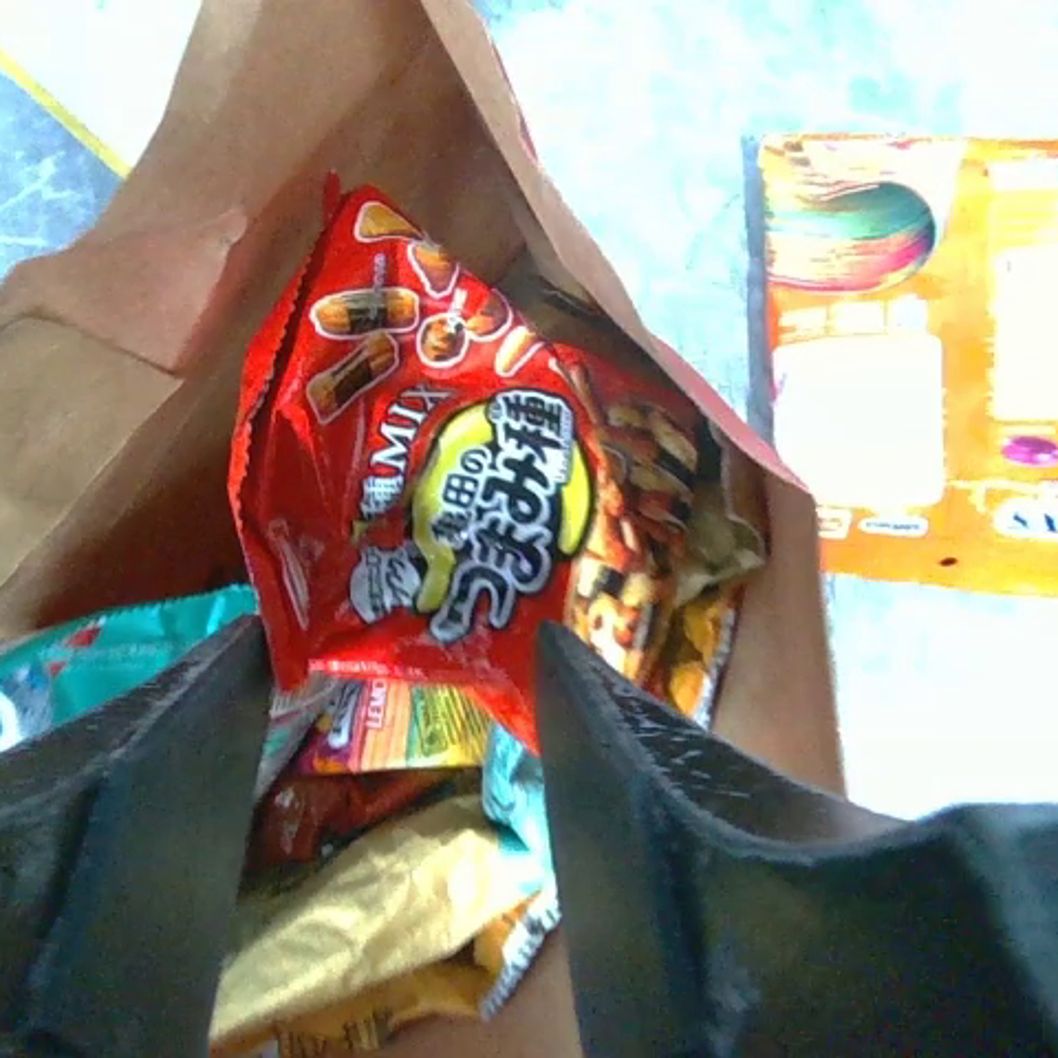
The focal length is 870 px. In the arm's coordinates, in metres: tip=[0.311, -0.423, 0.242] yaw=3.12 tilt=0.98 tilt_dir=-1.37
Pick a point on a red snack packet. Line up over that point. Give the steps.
Red snack packet: pixel (435, 512)
Where the gripper would land: (448, 642)
Offset right in the picture ~ -0.002 m
Offset up in the picture ~ 0.023 m
Picture right, in the arm's axes = (cos(yaw), sin(yaw)) = (cos(3.12), sin(3.12)) = (-1.000, 0.022)
Picture up, in the arm's axes = (-sin(yaw), cos(yaw)) = (-0.022, -1.000)
Move = offset right * picture right + offset up * picture up = -0.002 * (-1.000, 0.022) + 0.023 * (-0.022, -1.000) = (0.001, -0.023) m
Goal = tip + move = (0.311, -0.423) + (0.001, -0.023) = (0.312, -0.446) m
Length of the move = sqrt(0.001**2 + (-0.023)**2) = 0.023 m
Lined up before the move (within 0.02 m)? 0.023 >= 0.02, so no
